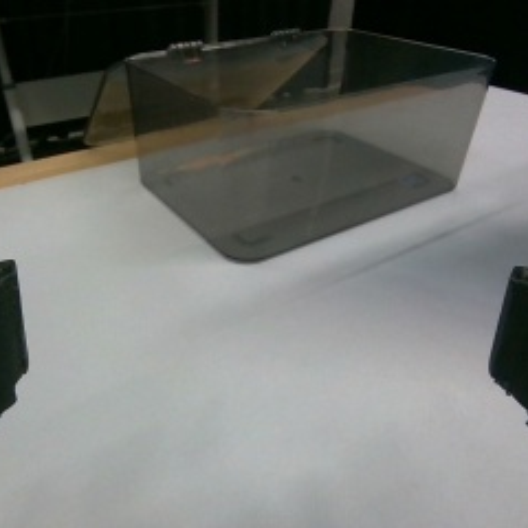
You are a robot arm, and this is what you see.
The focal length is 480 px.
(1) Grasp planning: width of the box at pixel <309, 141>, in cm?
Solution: 25.7 centimeters
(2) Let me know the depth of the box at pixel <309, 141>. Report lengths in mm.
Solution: 279 millimeters
